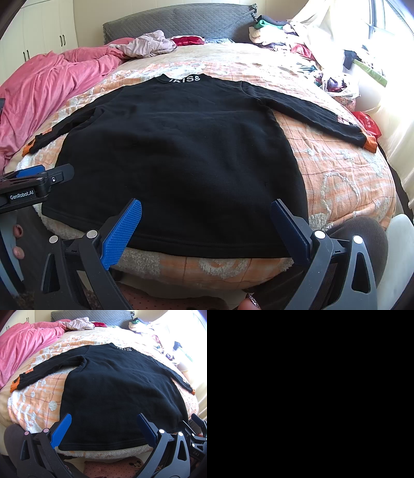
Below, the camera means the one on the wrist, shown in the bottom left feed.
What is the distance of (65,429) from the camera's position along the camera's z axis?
0.089 meters

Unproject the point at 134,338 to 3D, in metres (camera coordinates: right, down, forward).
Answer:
(0.391, -0.666, 0.766)

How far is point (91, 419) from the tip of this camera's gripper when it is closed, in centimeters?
3.9

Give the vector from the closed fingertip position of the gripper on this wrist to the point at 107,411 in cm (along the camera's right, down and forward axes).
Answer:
(1.0, 0.6, 3.3)

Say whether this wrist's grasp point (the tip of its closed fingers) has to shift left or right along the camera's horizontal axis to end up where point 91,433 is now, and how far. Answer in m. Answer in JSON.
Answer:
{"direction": "left", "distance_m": 0.023}

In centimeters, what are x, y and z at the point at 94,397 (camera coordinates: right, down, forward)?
(-1.9, 1.2, 17.0)

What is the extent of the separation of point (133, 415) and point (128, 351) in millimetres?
354

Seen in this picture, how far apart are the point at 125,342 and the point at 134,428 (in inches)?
25.36

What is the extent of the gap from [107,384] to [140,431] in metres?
0.134

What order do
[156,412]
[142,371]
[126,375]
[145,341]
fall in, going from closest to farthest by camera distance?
[156,412] → [126,375] → [142,371] → [145,341]

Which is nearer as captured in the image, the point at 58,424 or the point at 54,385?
the point at 58,424

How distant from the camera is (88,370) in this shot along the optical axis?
21.7 centimetres

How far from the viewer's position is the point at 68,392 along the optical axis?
0.165 meters

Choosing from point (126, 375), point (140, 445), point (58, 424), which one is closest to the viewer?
point (58, 424)

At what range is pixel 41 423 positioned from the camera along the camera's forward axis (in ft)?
0.440

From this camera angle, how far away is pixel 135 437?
14.4cm

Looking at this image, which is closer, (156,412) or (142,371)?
(156,412)

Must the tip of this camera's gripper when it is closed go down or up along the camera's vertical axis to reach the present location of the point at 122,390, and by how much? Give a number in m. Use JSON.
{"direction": "up", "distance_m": 0.040}

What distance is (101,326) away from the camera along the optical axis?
120.9 centimetres

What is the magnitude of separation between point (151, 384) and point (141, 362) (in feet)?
0.553

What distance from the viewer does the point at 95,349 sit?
0.327 meters

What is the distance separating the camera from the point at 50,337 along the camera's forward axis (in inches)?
17.21

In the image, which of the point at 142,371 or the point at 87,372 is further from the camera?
the point at 142,371

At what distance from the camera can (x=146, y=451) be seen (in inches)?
5.74

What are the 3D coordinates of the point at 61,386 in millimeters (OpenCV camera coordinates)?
(-110, -15, 187)

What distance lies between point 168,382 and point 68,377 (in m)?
0.372

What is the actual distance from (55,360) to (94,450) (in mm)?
338
